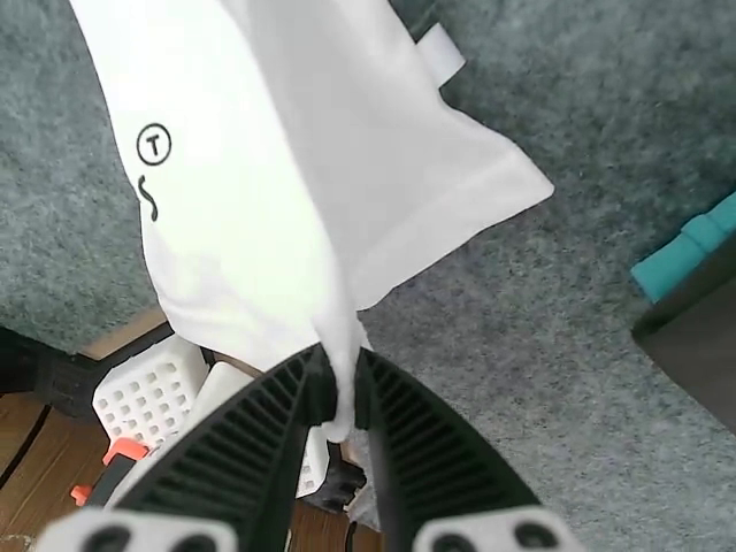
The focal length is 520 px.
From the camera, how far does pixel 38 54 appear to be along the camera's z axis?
0.166 meters

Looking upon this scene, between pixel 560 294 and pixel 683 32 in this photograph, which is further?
pixel 560 294

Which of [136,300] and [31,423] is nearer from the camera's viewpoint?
[136,300]

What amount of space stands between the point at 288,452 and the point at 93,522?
3.6 centimetres

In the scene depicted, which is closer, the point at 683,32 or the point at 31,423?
the point at 683,32

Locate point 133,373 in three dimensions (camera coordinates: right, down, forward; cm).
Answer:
(-10.3, 4.1, 21.8)

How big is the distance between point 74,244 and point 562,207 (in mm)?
185

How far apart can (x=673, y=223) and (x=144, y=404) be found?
0.717 feet

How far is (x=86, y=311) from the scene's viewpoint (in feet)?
0.735

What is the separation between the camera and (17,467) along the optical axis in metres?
0.268

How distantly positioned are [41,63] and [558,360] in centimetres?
21.2

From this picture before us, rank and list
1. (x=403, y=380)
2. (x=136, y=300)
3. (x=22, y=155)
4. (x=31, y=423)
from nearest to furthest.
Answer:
(x=403, y=380) → (x=22, y=155) → (x=136, y=300) → (x=31, y=423)

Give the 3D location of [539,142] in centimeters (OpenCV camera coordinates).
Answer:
(5.0, -4.2, 16.3)

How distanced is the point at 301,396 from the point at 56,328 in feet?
0.574

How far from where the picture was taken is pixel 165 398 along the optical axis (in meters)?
0.222

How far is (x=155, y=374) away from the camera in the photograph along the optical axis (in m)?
0.216

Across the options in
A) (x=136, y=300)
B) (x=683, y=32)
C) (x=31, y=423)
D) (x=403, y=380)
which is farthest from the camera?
(x=31, y=423)

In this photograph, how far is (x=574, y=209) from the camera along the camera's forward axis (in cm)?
17.4

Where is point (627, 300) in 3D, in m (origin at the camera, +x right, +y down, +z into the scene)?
(0.091, 0.009, 0.190)

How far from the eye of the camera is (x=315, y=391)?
0.118 meters

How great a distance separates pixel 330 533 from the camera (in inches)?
11.09

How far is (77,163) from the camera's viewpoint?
0.609ft

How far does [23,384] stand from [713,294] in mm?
284
